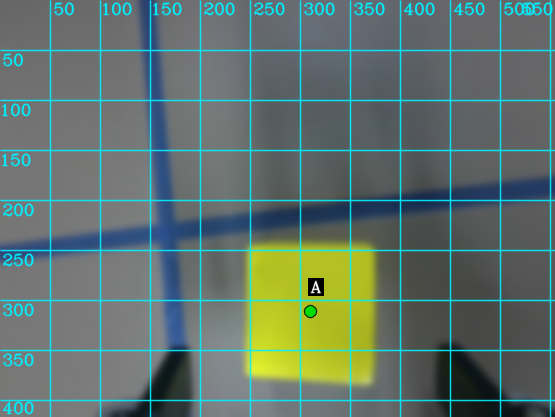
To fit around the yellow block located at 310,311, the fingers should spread 5 centimeters.
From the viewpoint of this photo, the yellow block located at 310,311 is 17 centimeters away.
